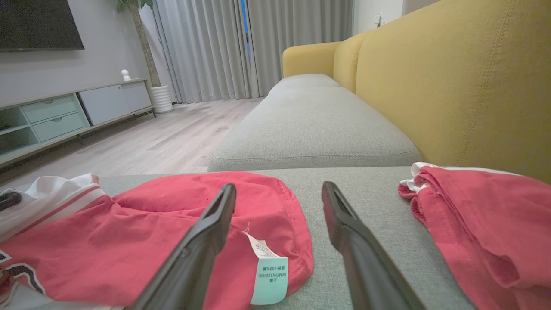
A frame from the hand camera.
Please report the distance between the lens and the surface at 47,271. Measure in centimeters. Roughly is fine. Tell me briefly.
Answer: The camera is separated from the surface at 47,271 by 17 cm.
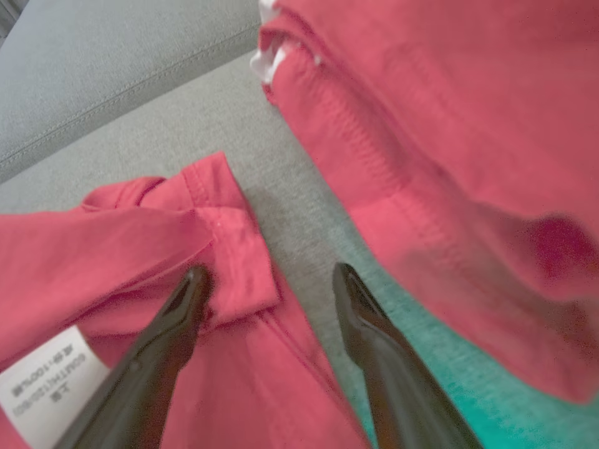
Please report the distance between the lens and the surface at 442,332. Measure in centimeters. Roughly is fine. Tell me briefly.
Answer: The camera is separated from the surface at 442,332 by 9 cm.
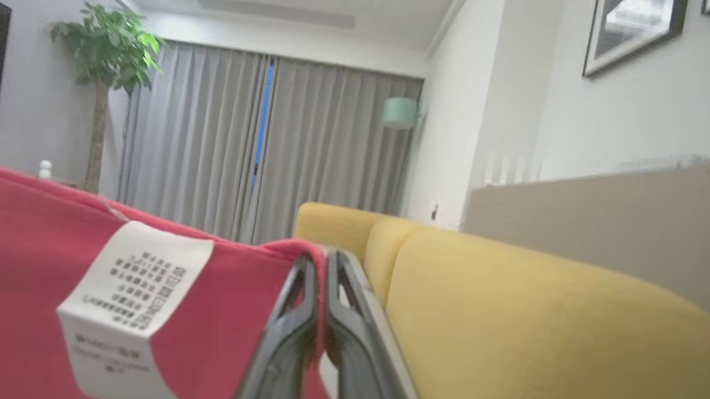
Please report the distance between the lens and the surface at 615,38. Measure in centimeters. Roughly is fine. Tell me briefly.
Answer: The camera is separated from the surface at 615,38 by 134 cm.
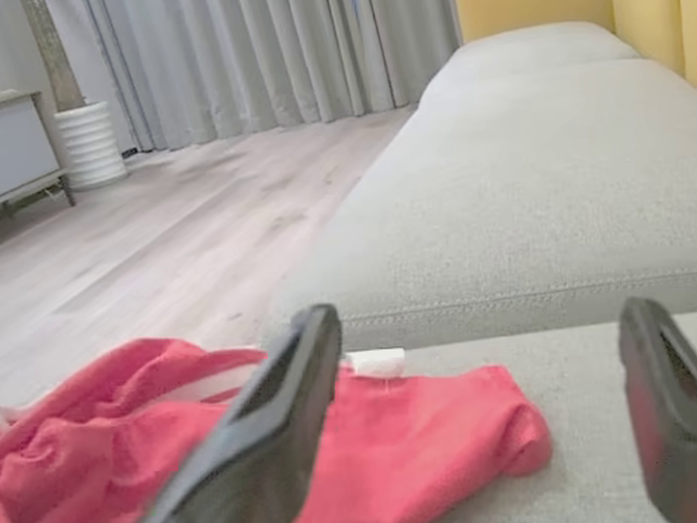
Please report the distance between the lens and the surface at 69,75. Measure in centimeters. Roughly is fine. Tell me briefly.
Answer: The camera is separated from the surface at 69,75 by 334 cm.
